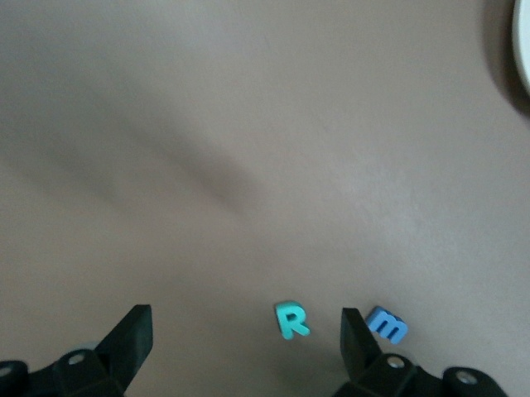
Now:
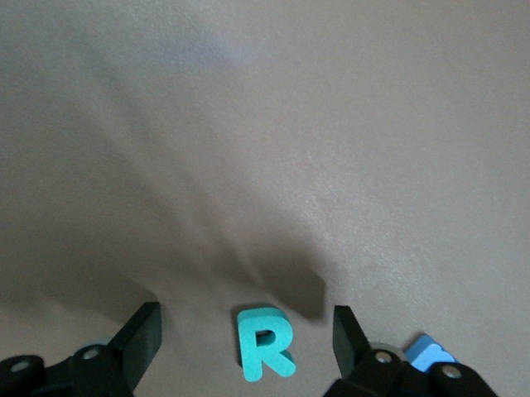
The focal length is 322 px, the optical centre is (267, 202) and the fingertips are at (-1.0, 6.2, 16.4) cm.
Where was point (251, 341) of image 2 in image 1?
[284, 319]
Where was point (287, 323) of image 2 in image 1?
[302, 310]
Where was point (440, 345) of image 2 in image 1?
[395, 316]
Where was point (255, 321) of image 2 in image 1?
[285, 309]
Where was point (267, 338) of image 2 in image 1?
[292, 317]
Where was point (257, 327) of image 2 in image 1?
[287, 312]
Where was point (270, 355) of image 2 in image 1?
[295, 325]
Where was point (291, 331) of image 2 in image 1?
[304, 313]
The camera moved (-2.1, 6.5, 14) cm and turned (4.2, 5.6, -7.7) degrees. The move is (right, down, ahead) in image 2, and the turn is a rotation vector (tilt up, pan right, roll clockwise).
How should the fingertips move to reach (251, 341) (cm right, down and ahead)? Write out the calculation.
Match in image 1: (284, 319)
Lens distortion: small
Corrected for the turn = (284, 319) rotated by (-4.2, -5.6, 7.7) degrees = (235, 346)
Disparity in x = 235 - 251 = -16 px
Pixels from centre = 235 - 267 = -32 px
Depth = (focal length * move right - pixels from centre * move ahead) / disparity = (322 * (-2.1) - (-32) * 14) / (-16) = (-676.2 - (-448)) / (-16) = -228.2 / (-16) = 14.3 cm
Right of the camera = (x - centre x) * depth / focal length = (251 - 267) * 14.3 / 322 = -0.7 cm
Down from the camera = (y - centre y) * depth / focal length = (341 - 202) * 14.3 / 322 = 6.2 cm
Offset = (right, down, depth) - fingertips = (-0.7, 6.2, 14.3) - (-1.0, 6.2, 16.4) = (0.3, 0.0, -2.1) cm
Would closing now pinch that exact spot? yes
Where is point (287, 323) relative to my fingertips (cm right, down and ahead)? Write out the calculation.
Match in image 1: (302, 310)
Lens distortion: small
Corrected for the turn = (302, 310) rotated by (-4.2, -5.6, 7.7) degrees = (254, 338)
Disparity in x = 254 - 287 = -33 px
Pixels from centre = 254 - 267 = -13 px
Depth = (focal length * move right - pixels from centre * move ahead) / disparity = (322 * (-2.1) - (-13) * 14) / (-33) = (-676.2 - (-182)) / (-33) = -494.2 / (-33) = 15.0 cm
Right of the camera = (x - centre x) * depth / focal length = (287 - 267) * 15.0 / 322 = 0.9 cm
Down from the camera = (y - centre y) * depth / focal length = (323 - 202) * 15.0 / 322 = 5.6 cm
Offset = (right, down, depth) - fingertips = (0.9, 5.6, 15.0) - (-1.0, 6.2, 16.4) = (1.9, -0.6, -1.4) cm
Would closing now pinch that exact spot? yes
